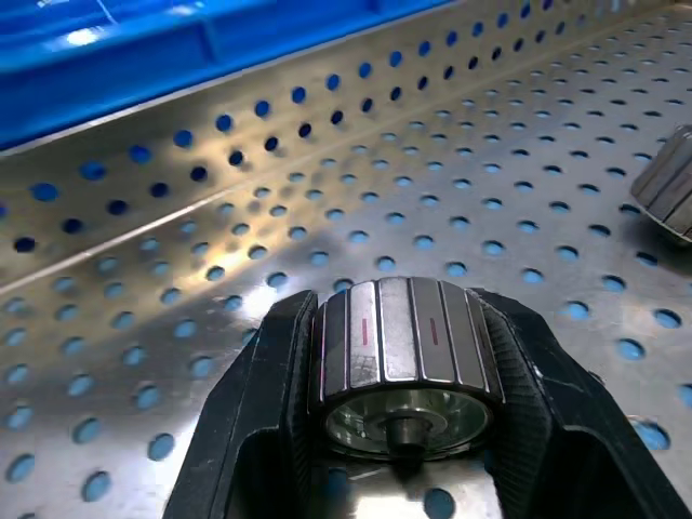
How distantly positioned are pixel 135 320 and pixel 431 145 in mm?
129

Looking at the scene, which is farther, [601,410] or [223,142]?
[223,142]

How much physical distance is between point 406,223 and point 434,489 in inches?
3.29

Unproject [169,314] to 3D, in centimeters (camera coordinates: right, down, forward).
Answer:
(-5.1, 1.6, 12.8)

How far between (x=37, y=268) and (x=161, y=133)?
6.1 cm

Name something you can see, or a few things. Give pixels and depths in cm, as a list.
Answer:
- roller [399,358]: 7.0 cm

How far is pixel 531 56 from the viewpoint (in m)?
0.219

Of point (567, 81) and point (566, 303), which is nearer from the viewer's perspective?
point (566, 303)

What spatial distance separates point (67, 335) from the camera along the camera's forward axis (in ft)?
0.411

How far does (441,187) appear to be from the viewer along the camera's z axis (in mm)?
157

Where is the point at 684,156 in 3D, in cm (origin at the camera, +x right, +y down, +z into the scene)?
(9.4, -2.9, 11.4)

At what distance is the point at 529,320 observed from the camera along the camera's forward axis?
0.079 meters

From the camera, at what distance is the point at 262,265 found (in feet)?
0.454

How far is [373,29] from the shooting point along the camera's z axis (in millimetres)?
160

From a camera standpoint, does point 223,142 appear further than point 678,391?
Yes

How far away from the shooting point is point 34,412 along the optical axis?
10.8 centimetres

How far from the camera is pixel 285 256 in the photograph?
0.140m

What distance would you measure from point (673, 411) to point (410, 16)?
156mm
